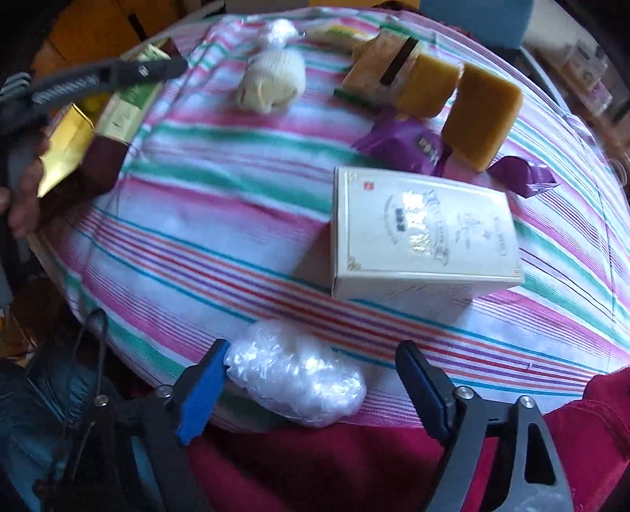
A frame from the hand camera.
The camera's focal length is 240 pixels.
distance from the spot at <144, 362> to the rolled cream cloth at <272, 81>? If it isn't there, say not visible.
around 23.2 centimeters
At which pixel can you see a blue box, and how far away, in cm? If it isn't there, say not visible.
not visible
Judge whether the spot at <382, 188> lies more than 6.3 centimeters away from the camera.
yep
Give a pixel on a white box, and its distance along the optical axis in cm. If it isn't there, say not visible.
<423, 232>, 9.6 centimeters
Does the spot at <383, 347> sit beyond the 6 centimeters mark from the camera?
yep
